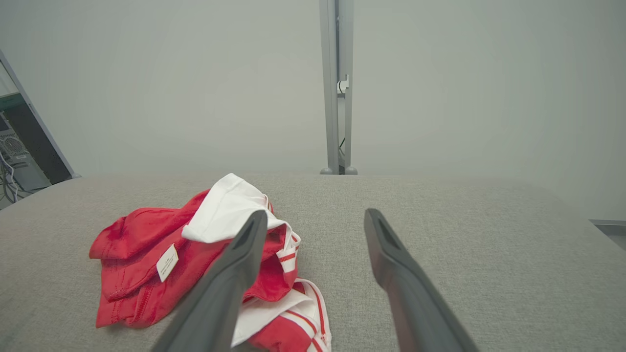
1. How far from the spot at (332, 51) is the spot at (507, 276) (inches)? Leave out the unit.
23.1
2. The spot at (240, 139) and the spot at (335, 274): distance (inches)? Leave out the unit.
23.7
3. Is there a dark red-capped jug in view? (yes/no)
no
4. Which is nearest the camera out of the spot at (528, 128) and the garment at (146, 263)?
garment at (146, 263)
